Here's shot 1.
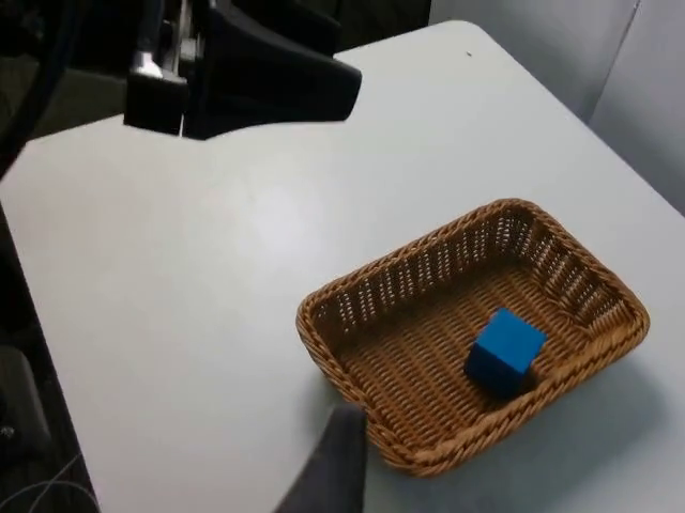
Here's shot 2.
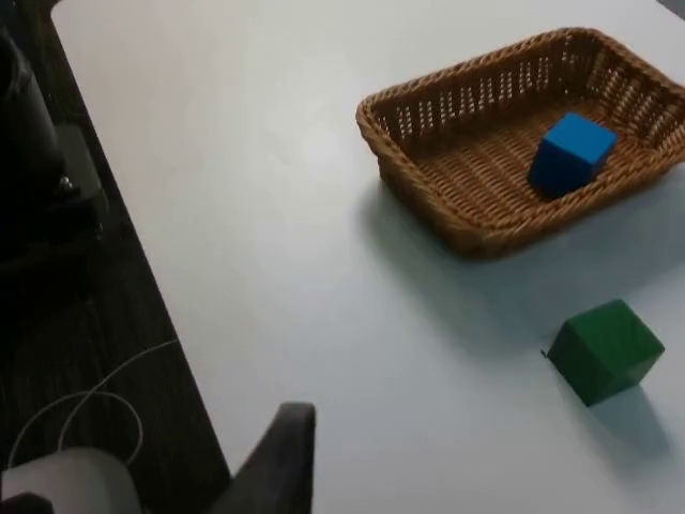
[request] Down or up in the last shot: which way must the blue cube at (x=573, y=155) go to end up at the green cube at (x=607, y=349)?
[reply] down
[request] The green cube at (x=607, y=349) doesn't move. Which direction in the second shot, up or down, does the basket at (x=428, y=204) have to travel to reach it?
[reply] down
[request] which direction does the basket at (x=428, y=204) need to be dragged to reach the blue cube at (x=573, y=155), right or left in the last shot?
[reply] right
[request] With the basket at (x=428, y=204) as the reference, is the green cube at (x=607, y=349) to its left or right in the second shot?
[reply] right
